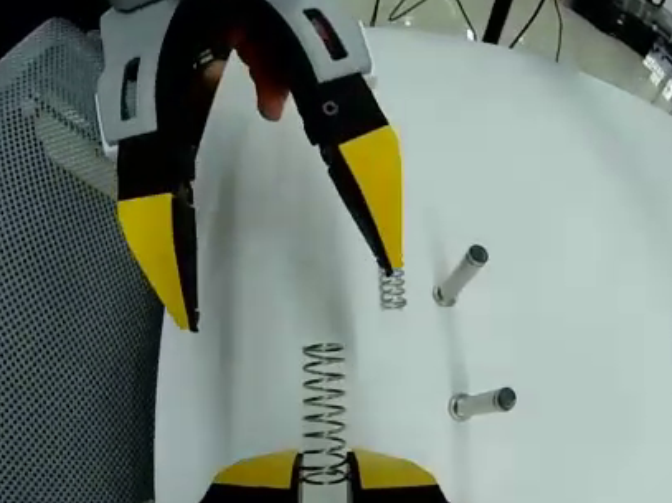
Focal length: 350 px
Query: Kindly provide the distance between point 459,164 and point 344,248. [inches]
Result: 5.2 inches
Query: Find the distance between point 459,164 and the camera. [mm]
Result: 279 millimetres
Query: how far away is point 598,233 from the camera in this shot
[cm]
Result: 25.6 centimetres
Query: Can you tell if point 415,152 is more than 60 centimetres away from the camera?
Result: No
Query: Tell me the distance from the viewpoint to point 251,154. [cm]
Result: 27.8 centimetres
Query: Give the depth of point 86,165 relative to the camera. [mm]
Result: 186 millimetres
